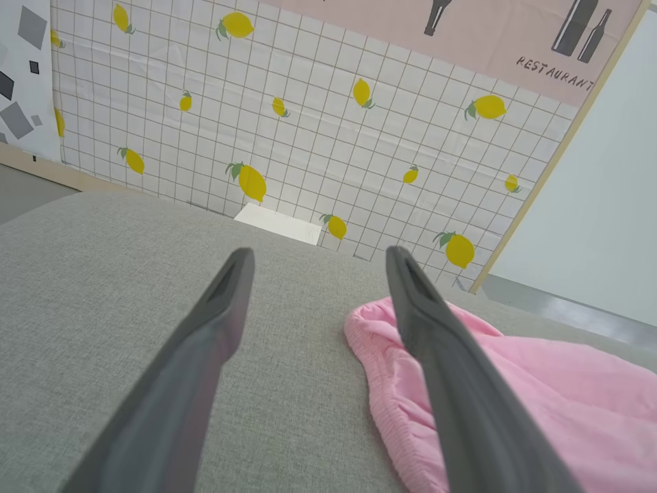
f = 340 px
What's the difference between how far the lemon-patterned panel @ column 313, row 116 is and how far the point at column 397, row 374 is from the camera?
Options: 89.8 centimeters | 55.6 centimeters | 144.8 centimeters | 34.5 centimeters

55.6 centimeters

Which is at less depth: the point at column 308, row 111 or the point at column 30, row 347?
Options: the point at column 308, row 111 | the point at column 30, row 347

the point at column 30, row 347

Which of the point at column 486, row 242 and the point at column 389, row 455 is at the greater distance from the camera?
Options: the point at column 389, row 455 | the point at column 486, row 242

the point at column 486, row 242

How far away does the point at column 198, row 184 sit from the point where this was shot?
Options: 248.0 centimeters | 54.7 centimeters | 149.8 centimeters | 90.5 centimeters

90.5 centimeters

